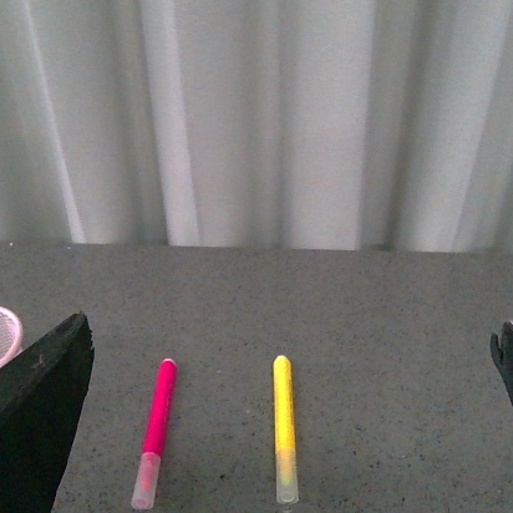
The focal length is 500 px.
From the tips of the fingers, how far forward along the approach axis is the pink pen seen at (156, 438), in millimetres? I'd say 171 millimetres.
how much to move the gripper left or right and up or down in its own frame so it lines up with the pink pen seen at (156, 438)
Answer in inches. The gripper should go 3.1 inches to the left and 10.6 inches down.
